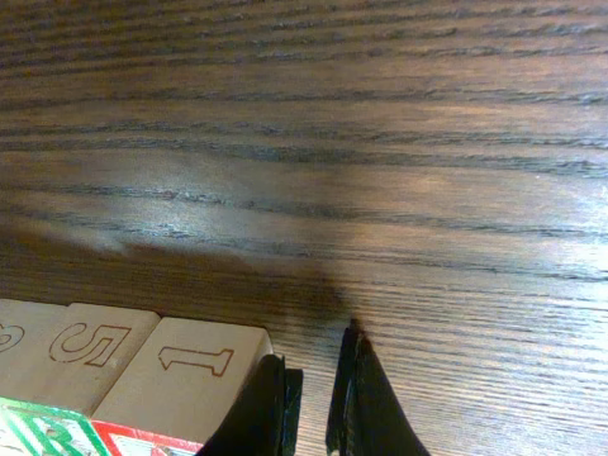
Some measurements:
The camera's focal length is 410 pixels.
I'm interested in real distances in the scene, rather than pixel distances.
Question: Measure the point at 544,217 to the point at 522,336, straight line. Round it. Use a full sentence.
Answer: A string stretched from the point at 544,217 to the point at 522,336 would measure 3 centimetres.

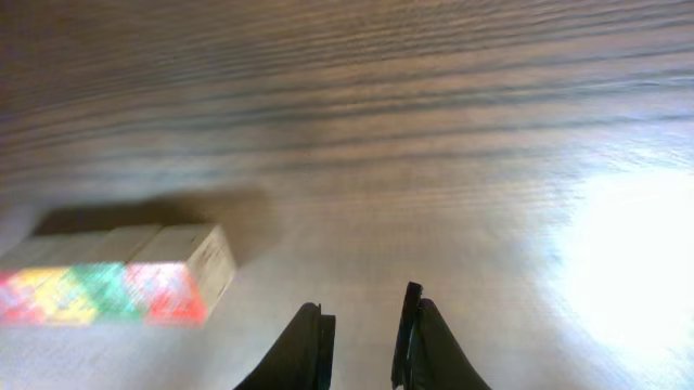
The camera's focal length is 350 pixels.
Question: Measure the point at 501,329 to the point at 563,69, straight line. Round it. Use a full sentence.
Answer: A string stretched from the point at 501,329 to the point at 563,69 would measure 12 centimetres.

